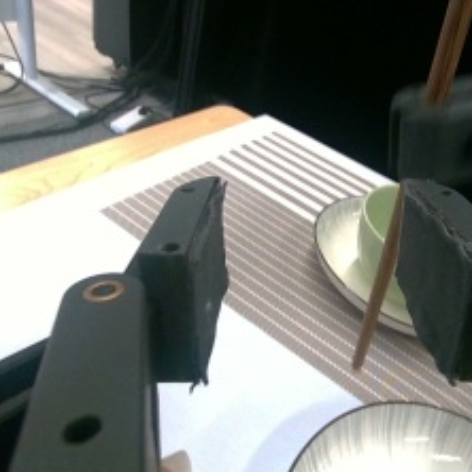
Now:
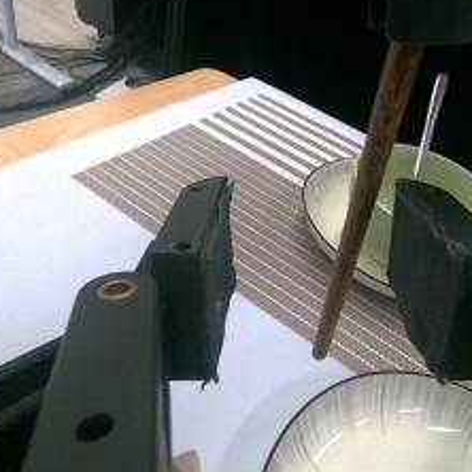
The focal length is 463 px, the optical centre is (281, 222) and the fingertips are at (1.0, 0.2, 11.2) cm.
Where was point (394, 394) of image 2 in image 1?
[400, 423]
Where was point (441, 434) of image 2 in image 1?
[445, 463]
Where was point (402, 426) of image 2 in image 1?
[409, 454]
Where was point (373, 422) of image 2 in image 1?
[381, 449]
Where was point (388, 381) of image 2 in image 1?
[394, 411]
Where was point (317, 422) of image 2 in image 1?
[329, 448]
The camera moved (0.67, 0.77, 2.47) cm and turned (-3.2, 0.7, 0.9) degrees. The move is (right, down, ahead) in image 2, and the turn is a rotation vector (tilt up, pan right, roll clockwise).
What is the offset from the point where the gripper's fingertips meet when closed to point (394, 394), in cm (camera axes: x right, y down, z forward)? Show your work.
In image 1: (400, 423)
Lens distortion: small
With the camera's turn undone = (400, 423) rotated by (3.2, -0.7, -0.9) degrees = (394, 391)
Shift in y = 391 - 394 = -3 px, too small to triangulate
Depth ~ 26.0 cm
Right of the camera = (x - centre x) * depth / focal length = (394 - 281) * 26.0 / 463 = 6.3 cm
Down from the camera = (y - centre y) * depth / focal length = (394 - 222) * 26.0 / 463 = 9.7 cm
From the fingertips = (right, down, depth) - fingertips = (6.3, 9.7, 26.0) - (1.0, 0.2, 11.2) = (5.3, 9.5, 14.8) cm
Between the fingers? no
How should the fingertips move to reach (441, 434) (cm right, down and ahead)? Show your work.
In image 1: (445, 463)
Lens distortion: small
With the camera's turn undone = (445, 463) rotated by (3.2, -0.7, -0.9) degrees = (438, 428)
Shift in y = 428 - 434 = -6 px, too small to triangulate
Depth ~ 26.1 cm
Right of the camera ~ 9.1 cm
Down from the camera ~ 12.1 cm
From the fingertips = (right, down, depth) - fingertips = (9.1, 12.1, 26.1) - (1.0, 0.2, 11.2) = (8.1, 11.9, 14.9) cm
Between the fingers? no
